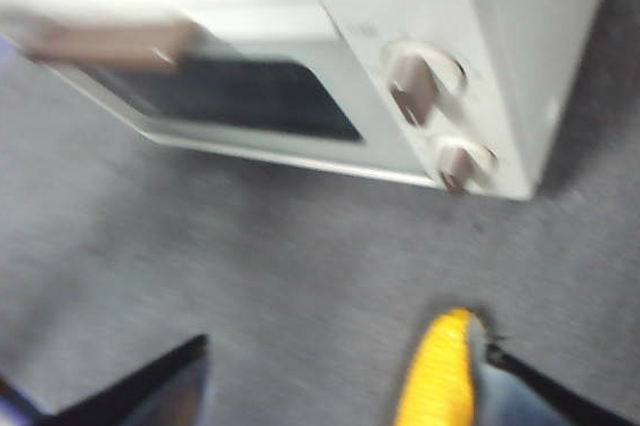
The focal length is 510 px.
**Question:** How far should you strafe to line up with the oven at column 310, row 44?
**Answer:** 1.4 centimeters left.

**Question:** Is the corn at column 429, row 422 positioned less than 30 centimeters from the arm's fingertips? Write 1 for yes and 0 for no.
**Answer:** 1

**Question:** Would moving the gripper 7 centimeters in its pointing direction leave it still before the oven at column 310, row 44? Write 1 for yes and 0 for no.
**Answer:** 1

**Question:** Tell me whether the hand should shift up or down, as the wrist camera sees it, to point at the oven at column 310, row 44.
**Answer:** Up.

